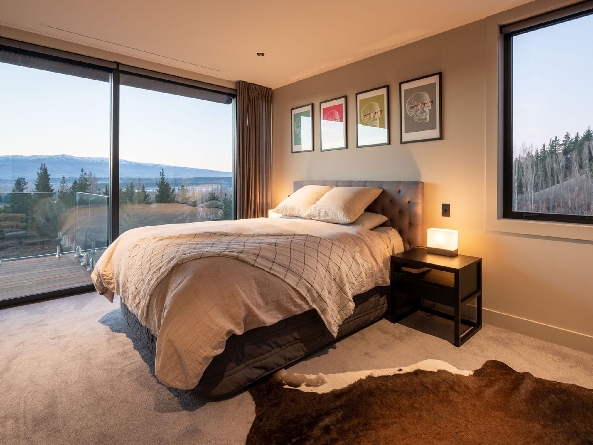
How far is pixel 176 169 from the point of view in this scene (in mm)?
4299

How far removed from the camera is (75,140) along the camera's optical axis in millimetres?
3608

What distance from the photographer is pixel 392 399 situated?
1.84m

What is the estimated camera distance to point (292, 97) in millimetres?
4534

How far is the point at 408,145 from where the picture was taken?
10.8ft

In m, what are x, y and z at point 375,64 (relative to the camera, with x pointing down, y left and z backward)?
(-1.61, -0.80, -3.53)

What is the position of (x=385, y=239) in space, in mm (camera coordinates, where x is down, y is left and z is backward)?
(136, -730, -2895)

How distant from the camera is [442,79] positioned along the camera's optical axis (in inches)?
118

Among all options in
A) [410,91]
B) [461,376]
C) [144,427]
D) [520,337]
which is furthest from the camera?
[410,91]

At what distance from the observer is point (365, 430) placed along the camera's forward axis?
1610 mm

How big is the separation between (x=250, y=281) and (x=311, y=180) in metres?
2.56

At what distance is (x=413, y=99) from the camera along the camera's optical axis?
3.21 m

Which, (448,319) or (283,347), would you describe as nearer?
(283,347)

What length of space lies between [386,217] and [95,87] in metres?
3.25

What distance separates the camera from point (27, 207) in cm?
344

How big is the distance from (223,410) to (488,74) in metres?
2.93

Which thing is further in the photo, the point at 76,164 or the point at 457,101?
the point at 76,164

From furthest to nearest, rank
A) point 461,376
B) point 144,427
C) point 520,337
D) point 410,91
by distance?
point 410,91, point 520,337, point 461,376, point 144,427

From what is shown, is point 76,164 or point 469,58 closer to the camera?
point 469,58

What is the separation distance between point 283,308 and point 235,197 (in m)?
2.93

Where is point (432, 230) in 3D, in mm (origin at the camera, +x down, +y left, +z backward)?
(62, -1114, -2870)

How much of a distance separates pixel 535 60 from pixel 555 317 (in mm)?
1891

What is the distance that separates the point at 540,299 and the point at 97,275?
10.9 ft
